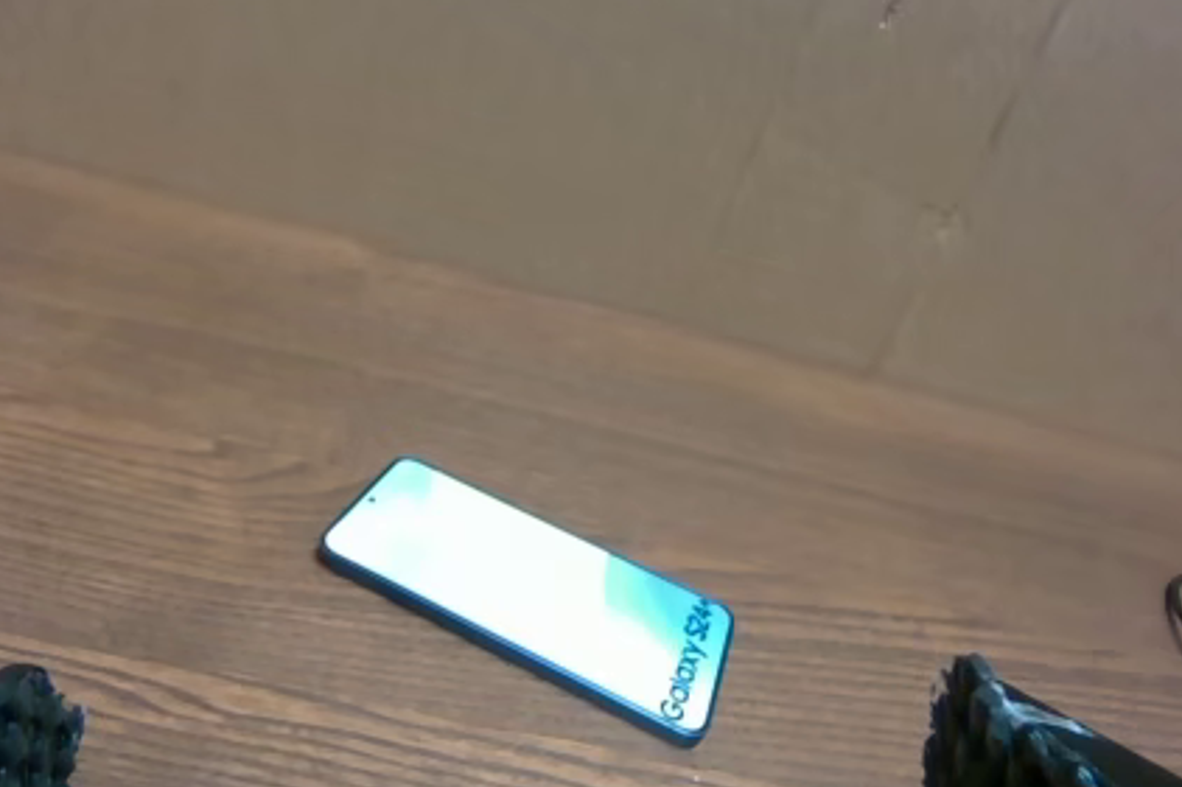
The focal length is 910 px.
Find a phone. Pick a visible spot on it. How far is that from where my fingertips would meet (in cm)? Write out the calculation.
Where the fingertips would meet: pixel (503, 715), depth ≈ 9.5 cm
Phone: pixel (626, 634), depth ≈ 34.5 cm
Forward = object depth - fingertip depth = 34.5 - 9.5 = 25.0 cm
Right of the fingertips ≈ 4.4 cm
Down from the fingertips ≈ 5.8 cm
Total distance = √(forward² + right² + down²) = √(25.0² + 4.4² + 5.8²) = 26.0 cm
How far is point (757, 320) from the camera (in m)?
0.642
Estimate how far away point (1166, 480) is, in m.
0.642
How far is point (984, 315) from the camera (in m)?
0.637
